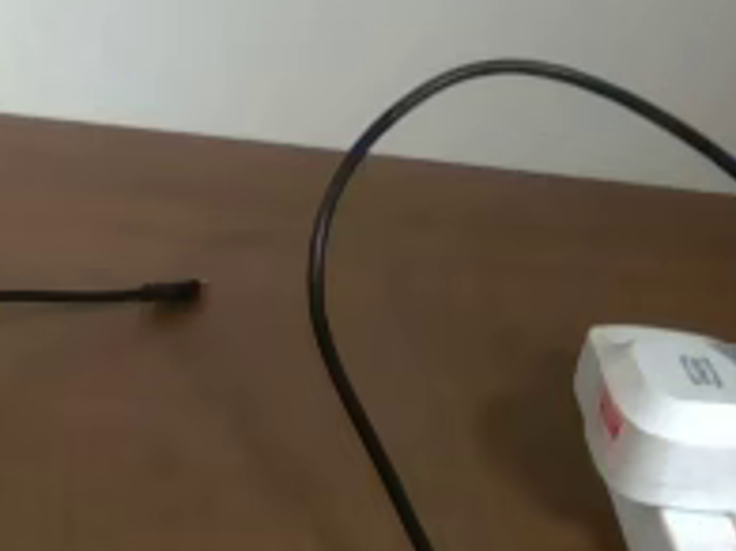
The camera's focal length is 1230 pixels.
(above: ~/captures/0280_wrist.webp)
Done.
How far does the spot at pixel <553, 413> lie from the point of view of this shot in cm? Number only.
45.8
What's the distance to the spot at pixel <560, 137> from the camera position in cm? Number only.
64.8
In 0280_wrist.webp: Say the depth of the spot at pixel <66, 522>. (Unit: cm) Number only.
35.6
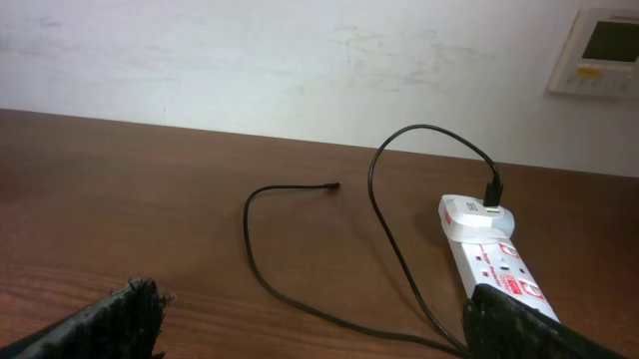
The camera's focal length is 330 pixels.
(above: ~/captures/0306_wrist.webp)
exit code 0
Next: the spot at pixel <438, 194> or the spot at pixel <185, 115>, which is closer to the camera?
spot at pixel <438, 194>
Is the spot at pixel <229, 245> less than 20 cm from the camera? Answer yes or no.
no
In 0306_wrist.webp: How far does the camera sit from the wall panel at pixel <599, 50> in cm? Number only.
50.2
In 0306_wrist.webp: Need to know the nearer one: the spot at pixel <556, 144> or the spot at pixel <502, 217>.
spot at pixel <502, 217>
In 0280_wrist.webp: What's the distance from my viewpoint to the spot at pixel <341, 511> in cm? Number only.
38.7
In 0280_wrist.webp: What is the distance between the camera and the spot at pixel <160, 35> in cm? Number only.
60.0
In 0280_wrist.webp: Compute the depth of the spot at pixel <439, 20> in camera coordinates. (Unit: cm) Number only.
61.0
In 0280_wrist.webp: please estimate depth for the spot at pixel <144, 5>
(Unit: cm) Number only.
59.2
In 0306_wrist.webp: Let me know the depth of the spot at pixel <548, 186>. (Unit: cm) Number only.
54.0
